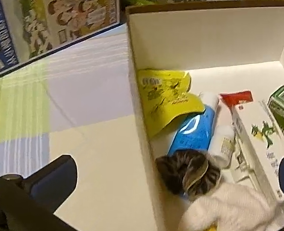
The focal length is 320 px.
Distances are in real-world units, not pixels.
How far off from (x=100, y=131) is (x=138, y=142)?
0.167ft

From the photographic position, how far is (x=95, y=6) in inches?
18.75

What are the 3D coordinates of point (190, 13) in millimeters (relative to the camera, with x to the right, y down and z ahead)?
(59, -128, 382)

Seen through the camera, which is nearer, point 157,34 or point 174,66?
point 157,34

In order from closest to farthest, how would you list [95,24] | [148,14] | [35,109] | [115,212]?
1. [115,212]
2. [148,14]
3. [35,109]
4. [95,24]

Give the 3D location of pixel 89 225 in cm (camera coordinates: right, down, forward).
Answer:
(-5.7, 11.7, 32.5)

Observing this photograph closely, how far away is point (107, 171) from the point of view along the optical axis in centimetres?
36.7

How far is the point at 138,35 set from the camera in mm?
399

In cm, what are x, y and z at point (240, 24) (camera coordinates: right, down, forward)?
(13.3, -12.3, 40.8)

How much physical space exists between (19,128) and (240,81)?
317mm

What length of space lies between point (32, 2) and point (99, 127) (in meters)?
0.196

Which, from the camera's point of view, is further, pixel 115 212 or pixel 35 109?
pixel 35 109

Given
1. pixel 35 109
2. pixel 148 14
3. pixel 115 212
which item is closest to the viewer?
pixel 115 212

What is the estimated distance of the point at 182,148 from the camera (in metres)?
0.370

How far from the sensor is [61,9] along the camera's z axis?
0.443 meters

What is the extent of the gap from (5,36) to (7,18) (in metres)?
0.029

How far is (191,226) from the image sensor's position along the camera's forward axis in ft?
0.910

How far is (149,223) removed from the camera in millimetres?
326

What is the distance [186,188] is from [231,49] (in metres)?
0.232

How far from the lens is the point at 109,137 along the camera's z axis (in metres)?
0.395

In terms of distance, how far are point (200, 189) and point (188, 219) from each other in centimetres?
4.1

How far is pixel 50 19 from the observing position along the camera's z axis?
444mm

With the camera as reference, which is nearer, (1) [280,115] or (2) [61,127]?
(1) [280,115]
